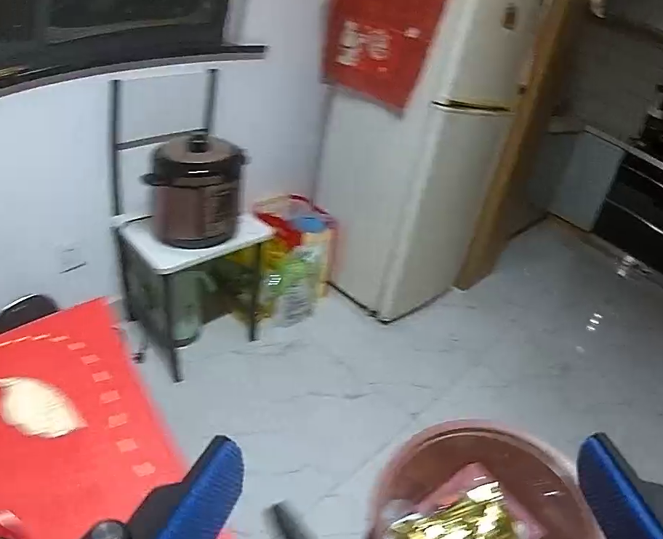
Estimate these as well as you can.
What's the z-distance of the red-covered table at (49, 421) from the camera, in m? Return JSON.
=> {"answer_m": 0.361}
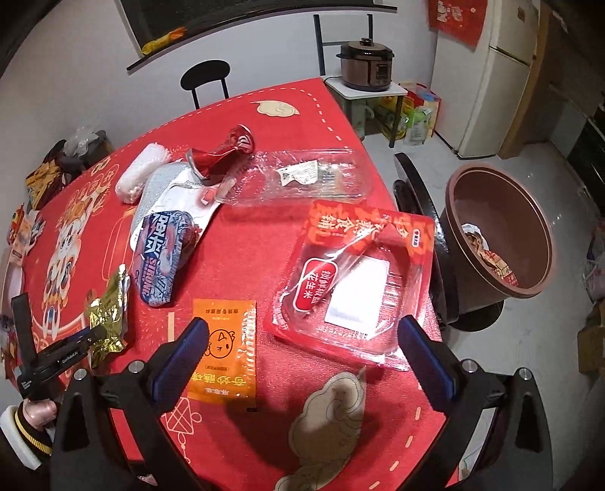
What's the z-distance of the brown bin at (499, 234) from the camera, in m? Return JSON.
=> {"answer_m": 0.376}
